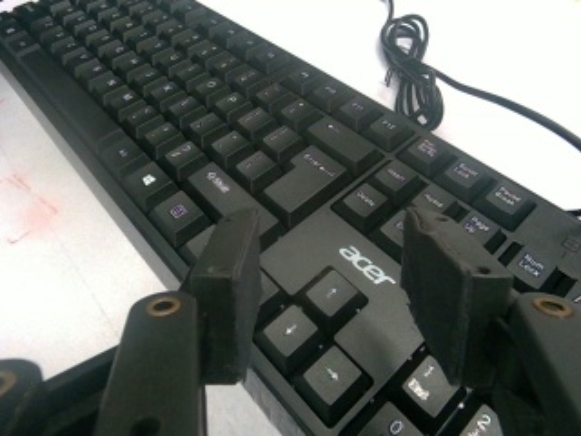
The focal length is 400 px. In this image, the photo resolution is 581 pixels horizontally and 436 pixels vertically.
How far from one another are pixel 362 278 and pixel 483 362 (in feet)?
0.221

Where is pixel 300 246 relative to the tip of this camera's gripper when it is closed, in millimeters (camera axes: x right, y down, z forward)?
(-7, 2, 38)

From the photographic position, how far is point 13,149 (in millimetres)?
215

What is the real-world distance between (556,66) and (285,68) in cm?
17.7

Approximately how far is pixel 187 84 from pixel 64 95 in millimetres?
68

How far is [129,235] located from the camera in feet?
0.576

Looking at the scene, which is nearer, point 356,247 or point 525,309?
point 525,309

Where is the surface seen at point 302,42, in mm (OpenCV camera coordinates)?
(8, -122, 272)

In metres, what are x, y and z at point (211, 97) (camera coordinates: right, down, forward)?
(-0.040, -0.062, 0.202)

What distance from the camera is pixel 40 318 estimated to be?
15.4 centimetres

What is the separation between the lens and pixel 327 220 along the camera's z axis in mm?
156

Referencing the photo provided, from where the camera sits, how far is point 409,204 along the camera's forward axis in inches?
6.12

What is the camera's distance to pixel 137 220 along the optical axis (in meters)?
0.165

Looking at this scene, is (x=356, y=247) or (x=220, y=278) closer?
(x=220, y=278)

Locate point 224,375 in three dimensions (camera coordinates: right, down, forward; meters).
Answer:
(-0.013, 0.031, 0.077)

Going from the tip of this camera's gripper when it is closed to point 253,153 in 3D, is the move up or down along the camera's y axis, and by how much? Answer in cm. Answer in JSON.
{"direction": "up", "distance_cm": 3.8}

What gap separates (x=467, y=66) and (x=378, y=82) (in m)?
0.062

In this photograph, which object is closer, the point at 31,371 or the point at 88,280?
the point at 31,371

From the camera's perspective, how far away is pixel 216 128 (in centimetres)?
18.6

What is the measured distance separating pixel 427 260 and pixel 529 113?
100 mm

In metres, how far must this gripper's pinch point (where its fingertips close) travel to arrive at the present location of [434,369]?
0.050

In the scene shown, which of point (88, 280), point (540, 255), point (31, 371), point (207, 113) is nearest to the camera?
point (31, 371)

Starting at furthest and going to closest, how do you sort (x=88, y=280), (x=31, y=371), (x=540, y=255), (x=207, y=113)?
(x=207, y=113)
(x=88, y=280)
(x=540, y=255)
(x=31, y=371)

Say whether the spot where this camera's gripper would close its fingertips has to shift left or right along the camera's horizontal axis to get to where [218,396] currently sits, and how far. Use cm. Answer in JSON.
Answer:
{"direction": "left", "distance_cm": 3.5}

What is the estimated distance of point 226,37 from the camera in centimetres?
23.8

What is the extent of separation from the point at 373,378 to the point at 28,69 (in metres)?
0.254

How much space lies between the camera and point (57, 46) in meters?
0.245
